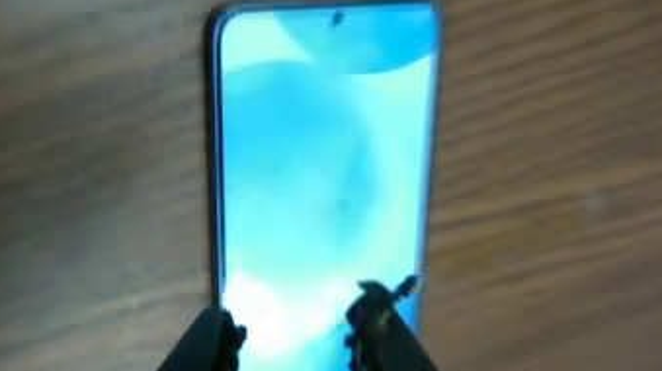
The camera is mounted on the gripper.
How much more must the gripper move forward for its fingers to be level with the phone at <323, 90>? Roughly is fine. It's 0.11 metres.
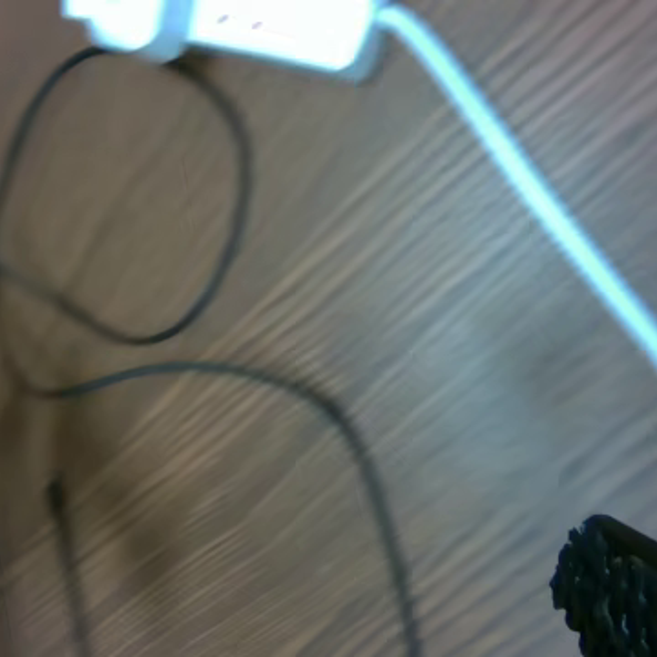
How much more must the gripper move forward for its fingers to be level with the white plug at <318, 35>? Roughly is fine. It's 0.24 metres.
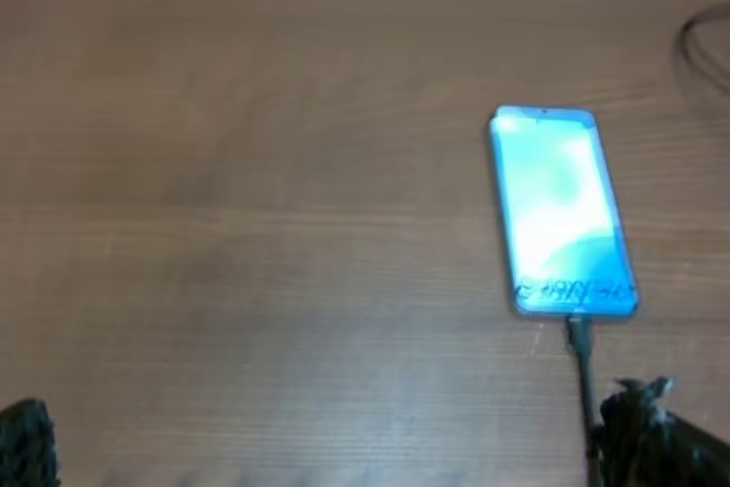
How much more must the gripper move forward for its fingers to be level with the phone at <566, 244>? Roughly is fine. It's 0.23 metres.
